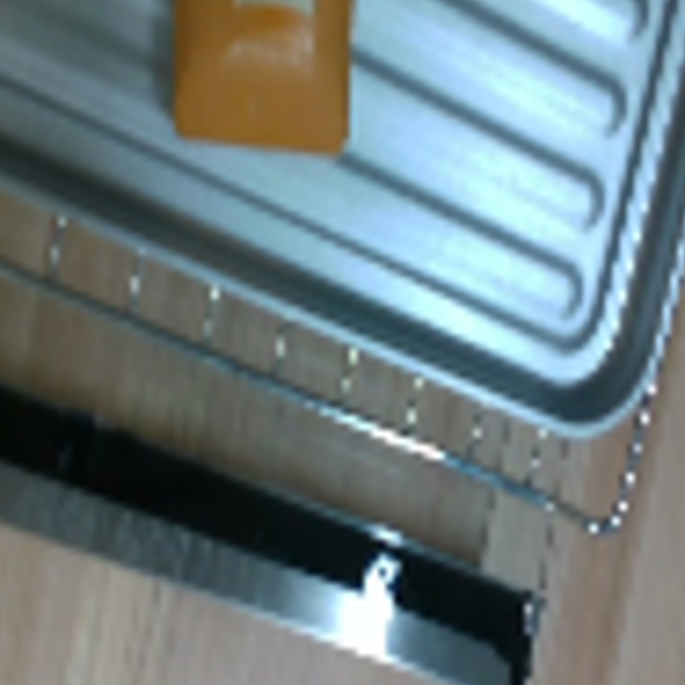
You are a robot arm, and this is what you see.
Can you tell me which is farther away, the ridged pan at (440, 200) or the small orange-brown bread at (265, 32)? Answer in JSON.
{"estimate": "ridged pan"}
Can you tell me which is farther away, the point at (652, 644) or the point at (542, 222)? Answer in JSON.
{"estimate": "point at (652, 644)"}
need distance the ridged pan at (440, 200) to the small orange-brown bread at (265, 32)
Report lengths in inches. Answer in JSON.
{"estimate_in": 3.0}
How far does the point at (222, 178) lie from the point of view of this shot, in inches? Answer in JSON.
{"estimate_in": 10.6}
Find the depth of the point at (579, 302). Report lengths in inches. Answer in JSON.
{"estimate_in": 11.6}
